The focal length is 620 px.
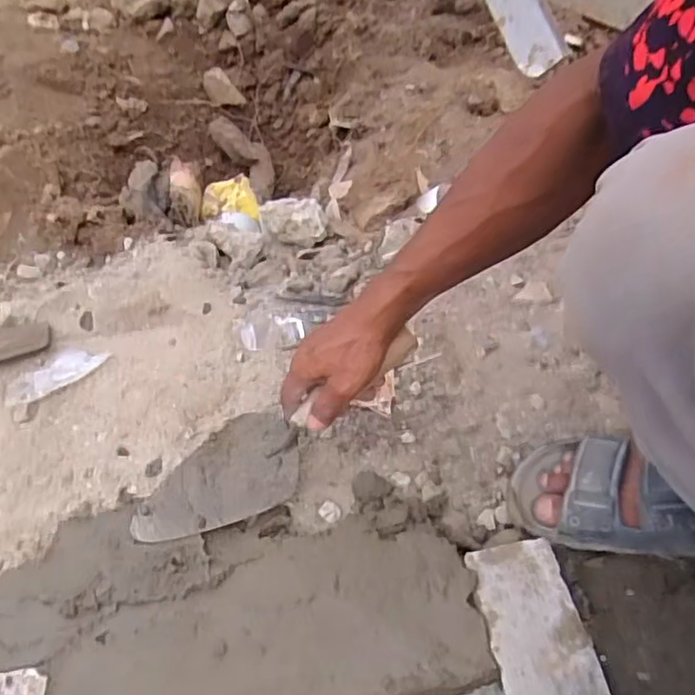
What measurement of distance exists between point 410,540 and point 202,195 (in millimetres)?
726

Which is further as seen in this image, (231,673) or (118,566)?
(118,566)

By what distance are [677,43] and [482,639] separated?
42.3 centimetres

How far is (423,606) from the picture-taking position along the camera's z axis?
511 mm

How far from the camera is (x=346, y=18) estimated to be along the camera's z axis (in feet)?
4.245

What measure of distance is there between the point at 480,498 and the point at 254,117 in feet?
3.317

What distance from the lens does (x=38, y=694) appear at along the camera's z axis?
484mm

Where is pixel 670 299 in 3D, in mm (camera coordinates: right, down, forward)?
(119, -18, 231)

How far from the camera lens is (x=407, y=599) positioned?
0.517 metres

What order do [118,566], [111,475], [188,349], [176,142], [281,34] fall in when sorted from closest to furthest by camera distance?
[118,566] < [111,475] < [188,349] < [176,142] < [281,34]

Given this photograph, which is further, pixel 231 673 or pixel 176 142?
pixel 176 142

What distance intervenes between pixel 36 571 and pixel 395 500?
1.060ft

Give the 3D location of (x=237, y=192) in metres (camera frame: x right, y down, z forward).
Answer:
(-0.191, -0.270, 1.086)

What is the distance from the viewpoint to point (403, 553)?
542 millimetres

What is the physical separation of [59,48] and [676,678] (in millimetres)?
1423

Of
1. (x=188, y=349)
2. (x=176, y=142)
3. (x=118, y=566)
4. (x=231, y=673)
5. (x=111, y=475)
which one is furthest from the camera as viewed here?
(x=176, y=142)

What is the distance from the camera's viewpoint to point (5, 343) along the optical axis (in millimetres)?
717

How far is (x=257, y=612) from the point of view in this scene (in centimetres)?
51.6

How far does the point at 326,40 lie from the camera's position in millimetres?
1307

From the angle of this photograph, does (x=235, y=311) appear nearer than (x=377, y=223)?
Yes

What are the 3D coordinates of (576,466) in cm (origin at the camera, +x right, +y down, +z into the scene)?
(20.8, 10.8, 56.7)

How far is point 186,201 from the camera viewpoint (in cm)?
96.3

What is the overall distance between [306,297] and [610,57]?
48.9cm
